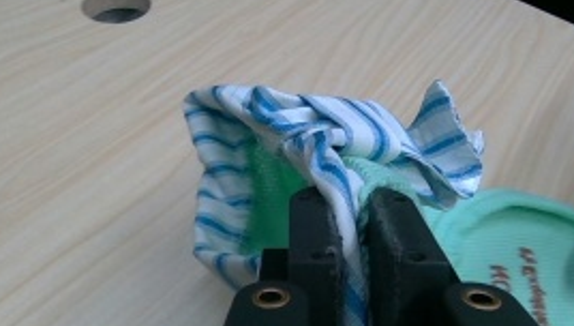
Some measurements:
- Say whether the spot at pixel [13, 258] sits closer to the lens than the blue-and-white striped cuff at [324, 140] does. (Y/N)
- N
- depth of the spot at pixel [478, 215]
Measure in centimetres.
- Approximately 25.1 centimetres.
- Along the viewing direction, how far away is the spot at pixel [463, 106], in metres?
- The spot at pixel [463, 106] sits about 0.314 metres away.
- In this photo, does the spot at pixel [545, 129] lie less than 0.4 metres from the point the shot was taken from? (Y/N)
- Y
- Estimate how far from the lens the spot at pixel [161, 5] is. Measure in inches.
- Somewhere near 14.3 inches.
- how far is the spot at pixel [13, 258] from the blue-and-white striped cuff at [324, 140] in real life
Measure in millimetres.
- The distance is about 184 millimetres.
